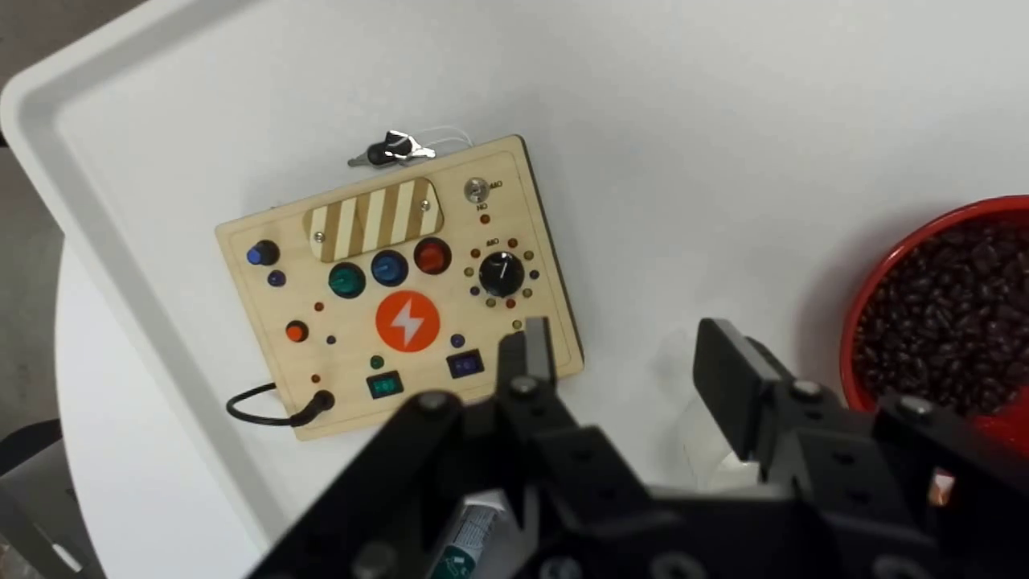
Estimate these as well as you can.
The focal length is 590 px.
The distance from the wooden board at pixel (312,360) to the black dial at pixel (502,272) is 14 cm.
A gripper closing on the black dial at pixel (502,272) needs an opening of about 3 cm.
